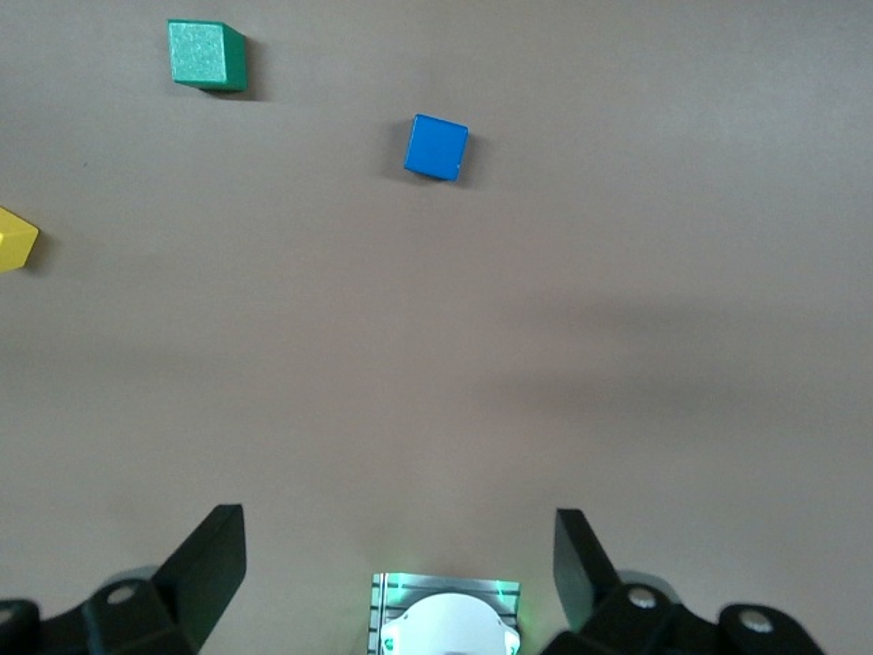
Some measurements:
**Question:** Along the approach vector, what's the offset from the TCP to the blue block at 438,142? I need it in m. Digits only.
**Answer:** 0.338

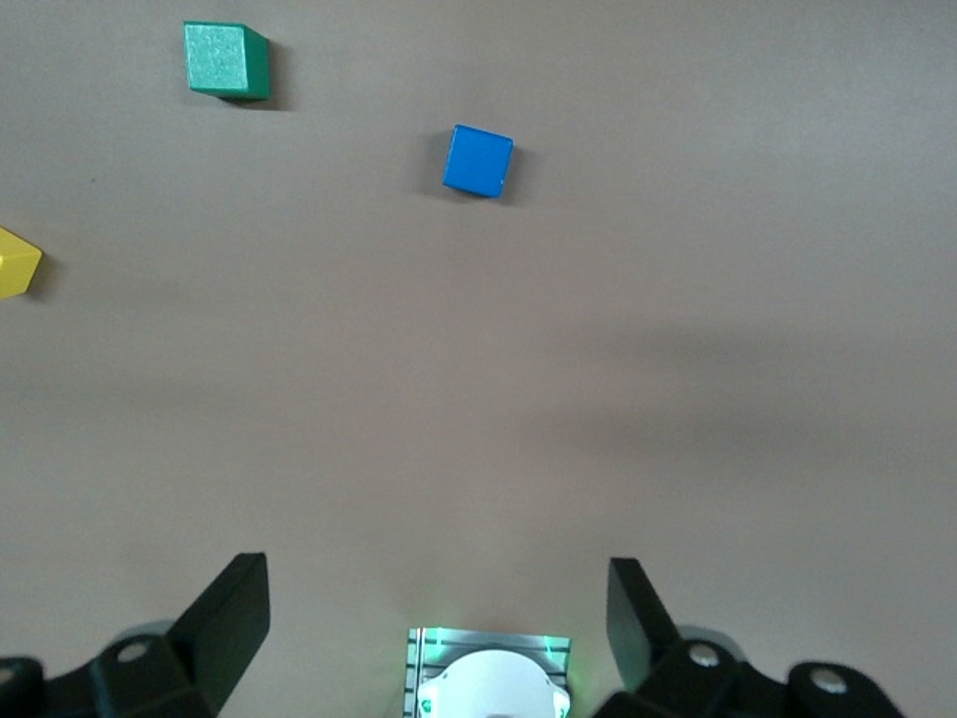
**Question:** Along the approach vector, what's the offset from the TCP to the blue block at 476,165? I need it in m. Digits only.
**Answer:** 0.339

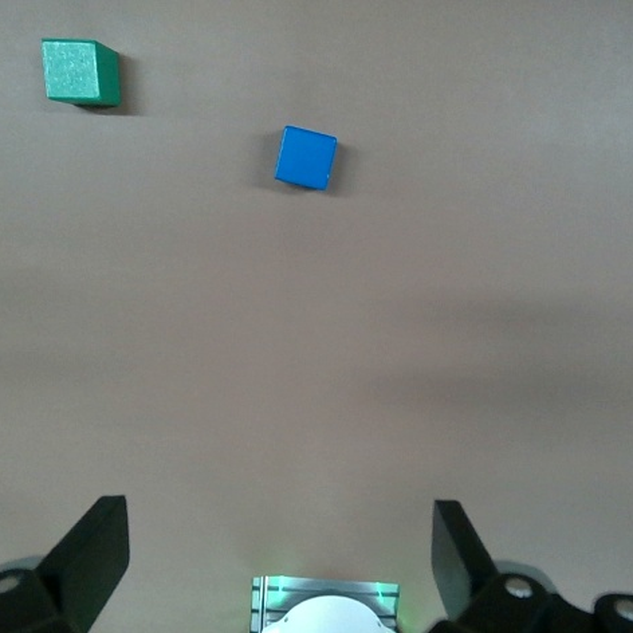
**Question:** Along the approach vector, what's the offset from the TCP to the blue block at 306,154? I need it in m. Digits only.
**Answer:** 0.340

